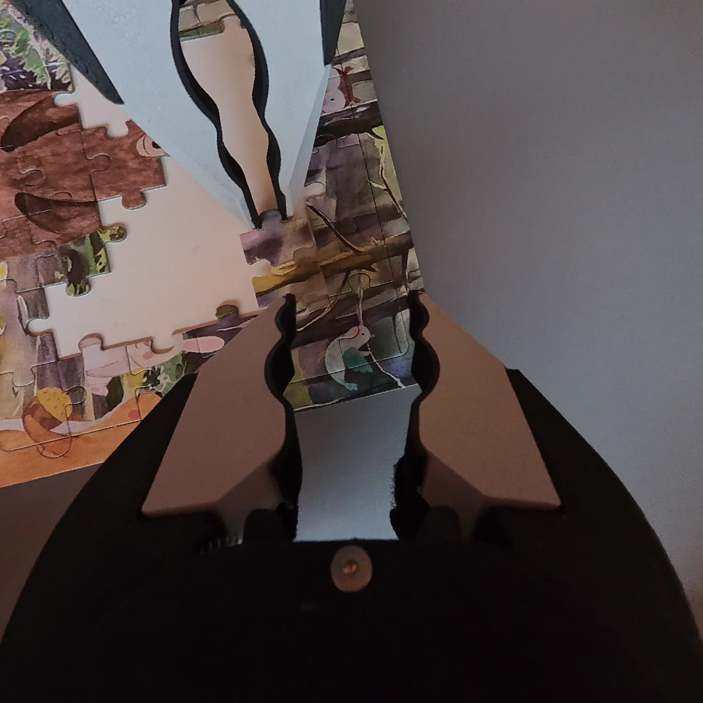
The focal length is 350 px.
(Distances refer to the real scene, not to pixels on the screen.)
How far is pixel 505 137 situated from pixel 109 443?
0.234m

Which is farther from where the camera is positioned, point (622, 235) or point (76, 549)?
point (622, 235)

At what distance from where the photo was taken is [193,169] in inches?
4.78

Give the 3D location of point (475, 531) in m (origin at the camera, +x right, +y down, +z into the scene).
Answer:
(0.024, 0.034, 0.068)

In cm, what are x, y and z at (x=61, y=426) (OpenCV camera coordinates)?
(-12.9, 3.2, 16.1)

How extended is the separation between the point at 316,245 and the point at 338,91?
2.99 inches

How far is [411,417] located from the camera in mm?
81

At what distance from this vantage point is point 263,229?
6.29 inches

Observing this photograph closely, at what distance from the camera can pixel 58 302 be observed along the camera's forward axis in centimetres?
16.0

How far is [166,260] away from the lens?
161 mm

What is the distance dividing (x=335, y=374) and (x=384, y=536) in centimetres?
7.7

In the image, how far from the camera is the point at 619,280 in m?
0.163

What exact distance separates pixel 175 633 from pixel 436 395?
0.207 ft

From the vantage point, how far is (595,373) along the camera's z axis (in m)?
0.164

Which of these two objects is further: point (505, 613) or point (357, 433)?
point (357, 433)

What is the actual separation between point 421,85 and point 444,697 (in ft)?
0.678

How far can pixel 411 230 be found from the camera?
0.161 m

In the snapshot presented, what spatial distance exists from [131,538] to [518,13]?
251mm

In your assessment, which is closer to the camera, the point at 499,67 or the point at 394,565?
the point at 394,565

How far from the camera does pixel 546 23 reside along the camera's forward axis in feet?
0.521

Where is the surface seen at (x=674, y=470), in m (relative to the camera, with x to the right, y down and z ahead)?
(0.152, 0.055, 0.165)
